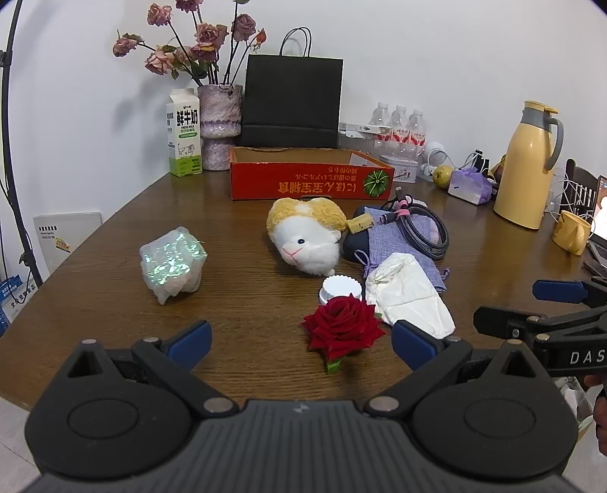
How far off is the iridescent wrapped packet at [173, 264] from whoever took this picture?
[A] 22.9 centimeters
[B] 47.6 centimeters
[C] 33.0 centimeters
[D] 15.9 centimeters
[A] 22.9 centimeters
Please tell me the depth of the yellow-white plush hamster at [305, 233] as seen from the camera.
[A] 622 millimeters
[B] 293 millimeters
[B] 293 millimeters
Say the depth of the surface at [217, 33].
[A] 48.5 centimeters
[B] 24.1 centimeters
[A] 48.5 centimeters
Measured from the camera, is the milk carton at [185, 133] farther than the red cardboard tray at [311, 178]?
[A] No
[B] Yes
[B] Yes
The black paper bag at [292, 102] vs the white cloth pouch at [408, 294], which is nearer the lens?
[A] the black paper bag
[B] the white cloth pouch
[B] the white cloth pouch
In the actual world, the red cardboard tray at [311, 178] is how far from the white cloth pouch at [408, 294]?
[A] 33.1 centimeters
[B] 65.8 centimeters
[A] 33.1 centimeters
